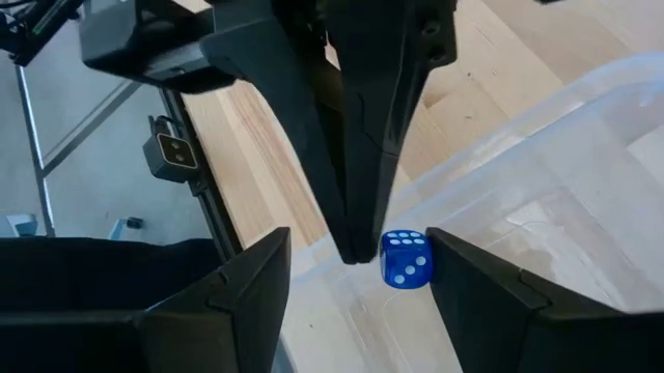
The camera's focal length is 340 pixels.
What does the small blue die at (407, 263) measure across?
15 millimetres

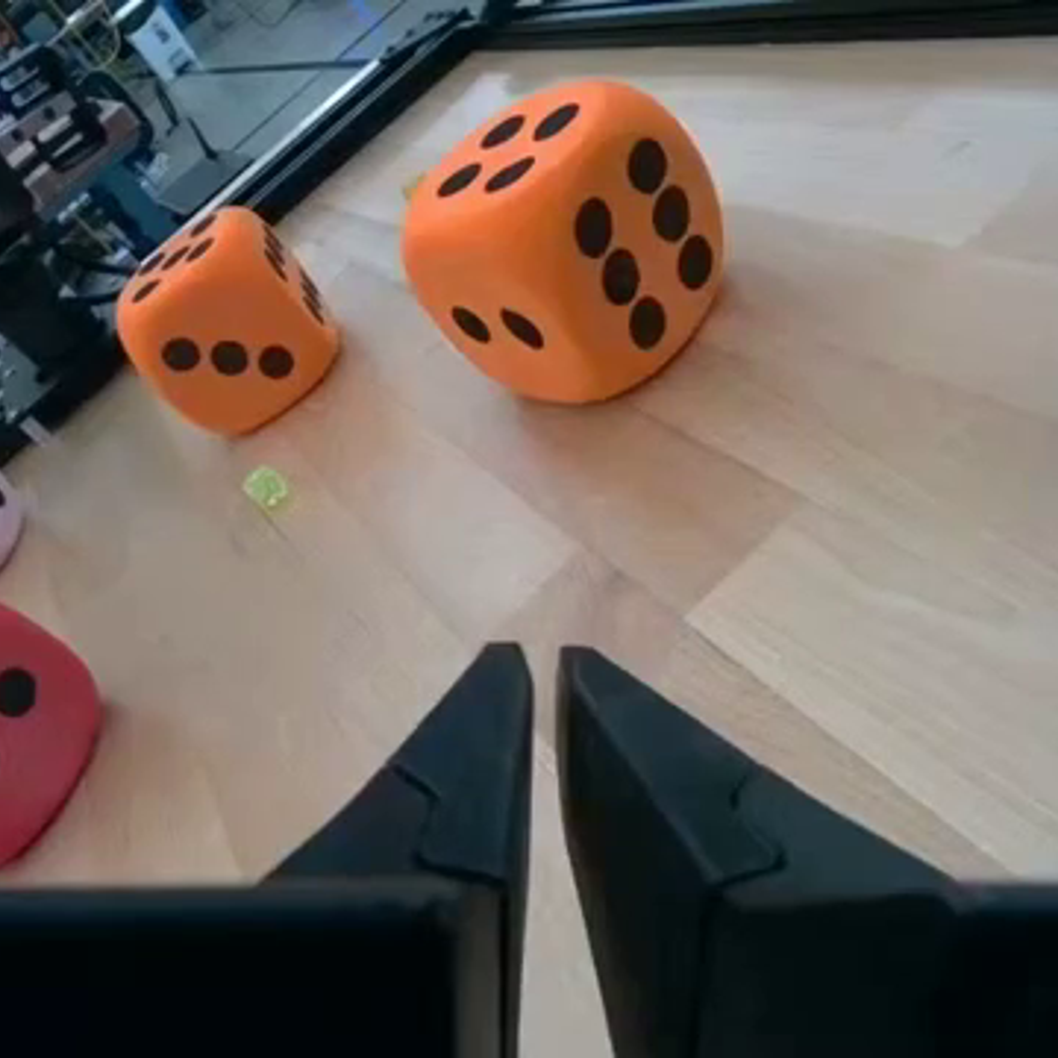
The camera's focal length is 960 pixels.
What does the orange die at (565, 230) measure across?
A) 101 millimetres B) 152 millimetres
A) 101 millimetres

